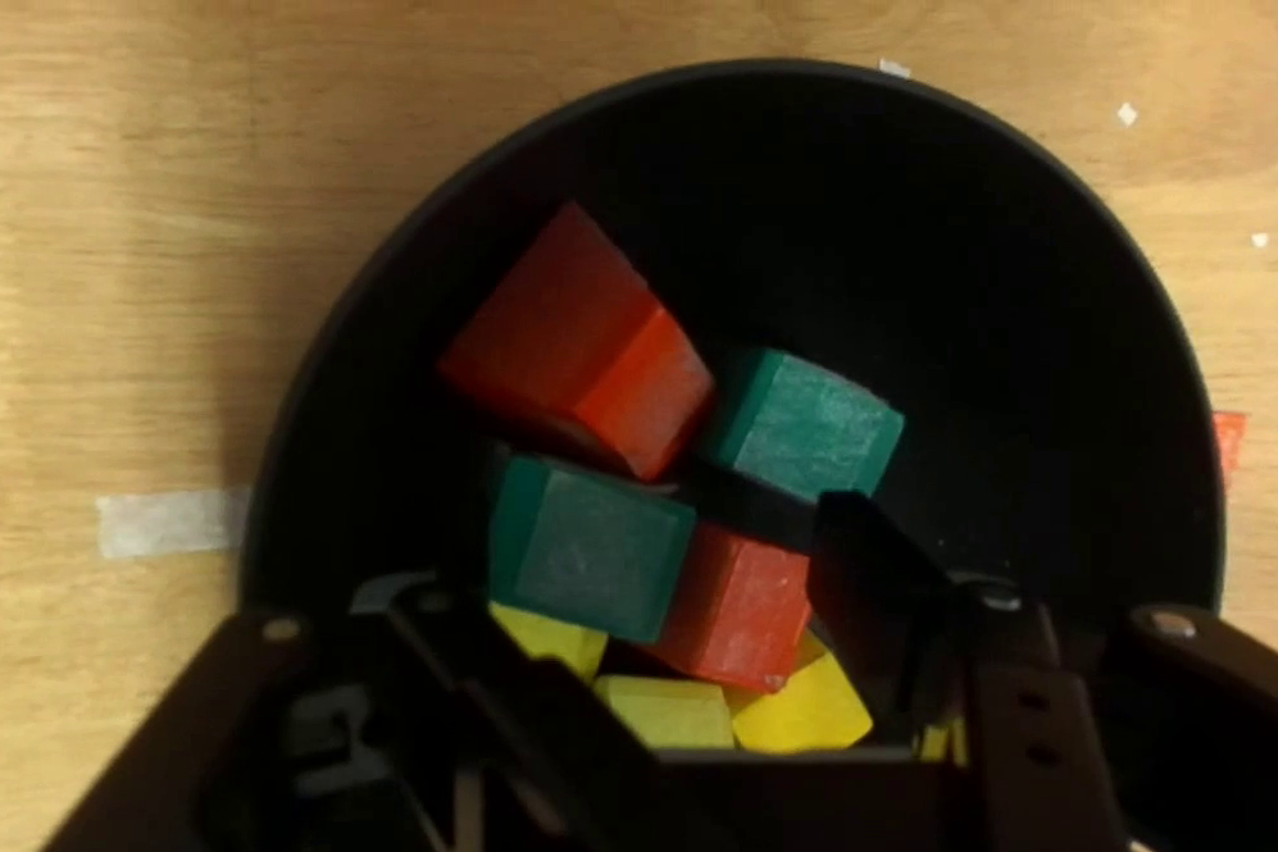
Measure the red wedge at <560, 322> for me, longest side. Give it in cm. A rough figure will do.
4cm.

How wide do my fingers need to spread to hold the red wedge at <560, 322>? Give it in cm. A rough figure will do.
3cm.

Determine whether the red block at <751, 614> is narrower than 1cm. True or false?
False.

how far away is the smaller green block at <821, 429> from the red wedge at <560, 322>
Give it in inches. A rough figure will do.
2in.

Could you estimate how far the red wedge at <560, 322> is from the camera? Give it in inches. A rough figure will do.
6in.

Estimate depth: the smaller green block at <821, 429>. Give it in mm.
175mm.

